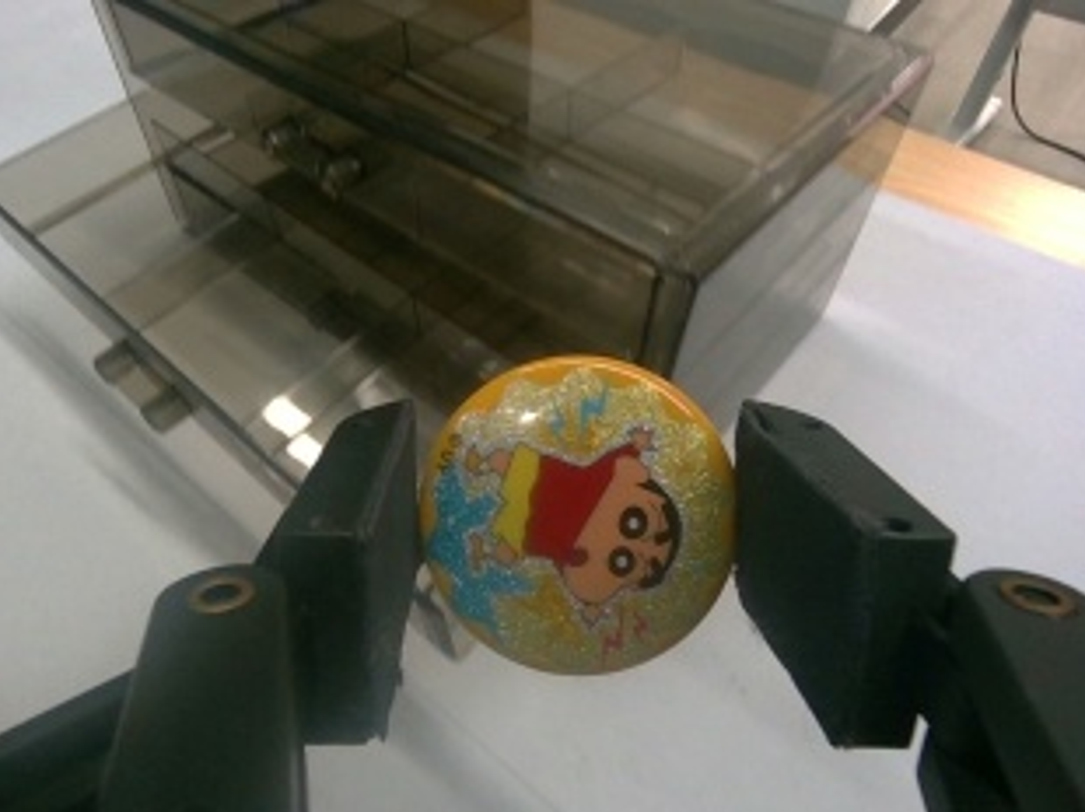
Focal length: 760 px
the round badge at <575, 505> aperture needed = 3.7 cm
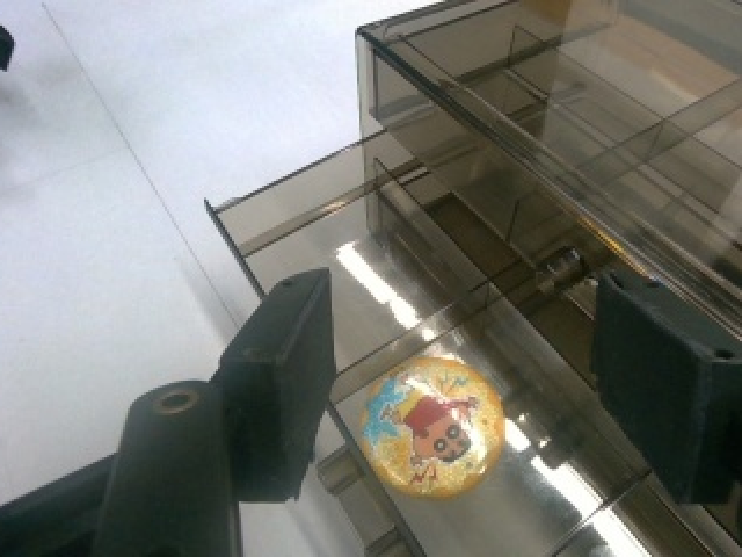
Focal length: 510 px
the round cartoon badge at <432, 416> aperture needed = 4.1 cm
